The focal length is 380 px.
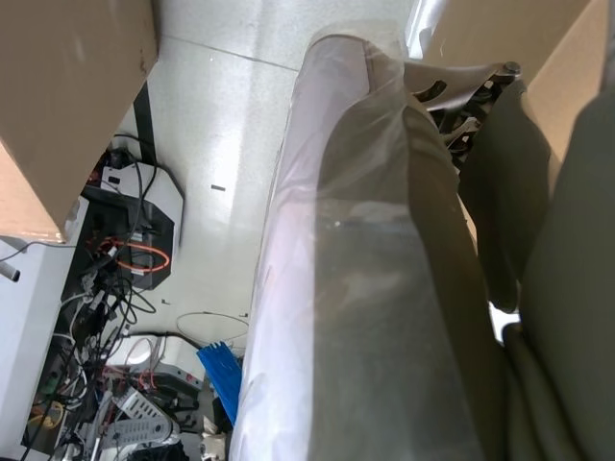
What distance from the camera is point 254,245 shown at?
1.290 m

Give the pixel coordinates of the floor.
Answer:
[222,115]

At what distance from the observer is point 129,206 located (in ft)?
2.874

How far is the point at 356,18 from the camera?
2.033ft
